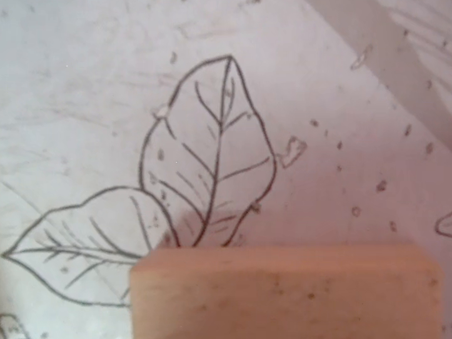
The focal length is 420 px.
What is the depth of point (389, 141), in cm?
9.1
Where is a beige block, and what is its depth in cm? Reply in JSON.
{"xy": [268, 332], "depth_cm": 8.0}
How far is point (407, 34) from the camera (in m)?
0.09
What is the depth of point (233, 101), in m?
0.09
